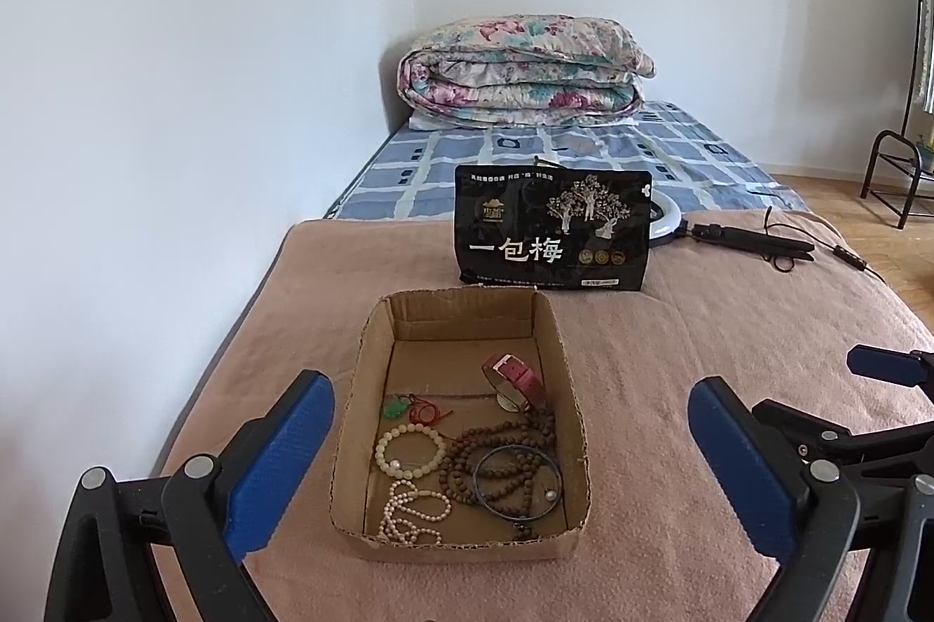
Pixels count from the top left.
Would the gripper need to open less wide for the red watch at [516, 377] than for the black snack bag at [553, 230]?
yes
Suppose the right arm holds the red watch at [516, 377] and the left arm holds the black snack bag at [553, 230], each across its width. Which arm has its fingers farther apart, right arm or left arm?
left arm
